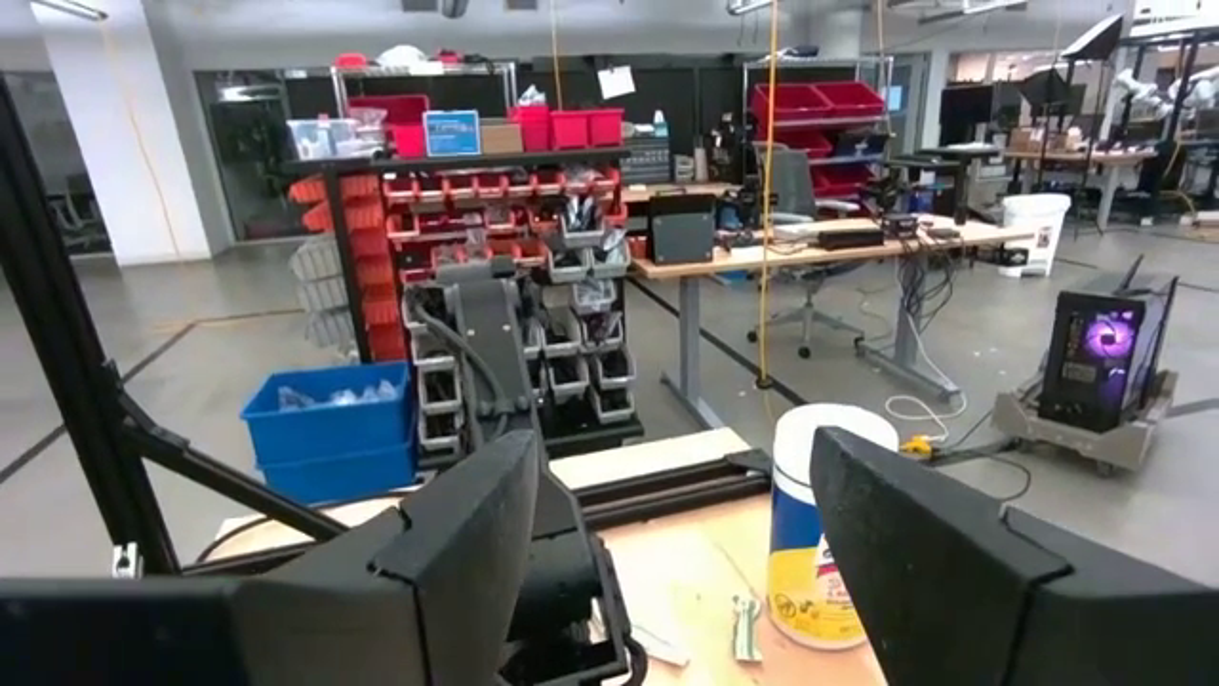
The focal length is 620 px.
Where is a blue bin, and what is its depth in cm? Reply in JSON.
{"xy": [319, 431], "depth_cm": 216.8}
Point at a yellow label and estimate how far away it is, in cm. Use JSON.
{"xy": [810, 601], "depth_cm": 56.3}
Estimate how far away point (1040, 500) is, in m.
2.067
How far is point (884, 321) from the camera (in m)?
3.668
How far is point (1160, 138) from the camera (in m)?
5.128
